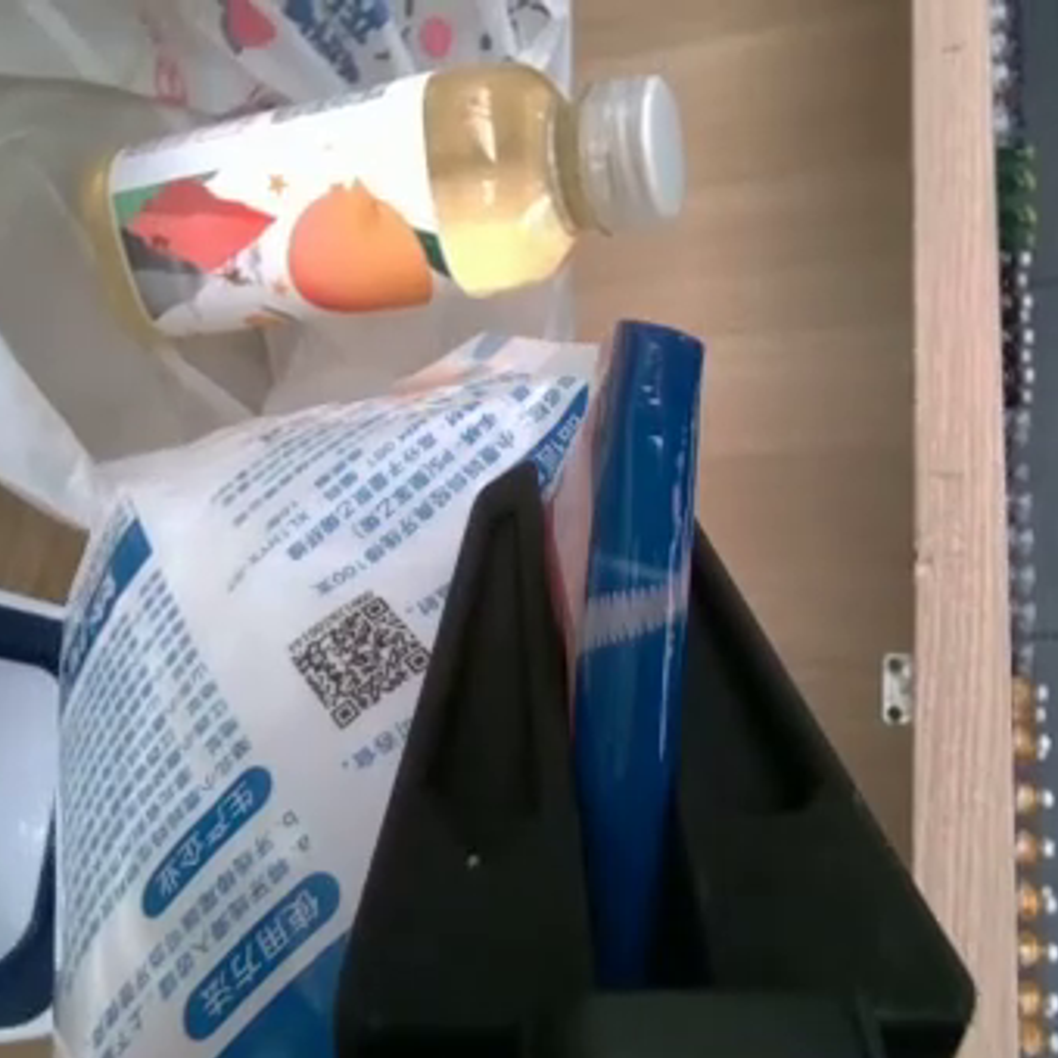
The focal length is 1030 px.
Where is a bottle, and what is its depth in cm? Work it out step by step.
Location: (402, 191)
Edge pixels: (367, 90), (407, 305)
Apparent size = √((407 - 367)² + (305 - 90)²) = 219 px
Physical size ≈ 5.7 cm
Distance from the camera = focal length · physical size / apparent size = 1030 · 5.7 / 219 = 26.8 cm
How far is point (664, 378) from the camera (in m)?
0.09
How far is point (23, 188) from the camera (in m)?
0.29
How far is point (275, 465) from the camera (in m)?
0.14
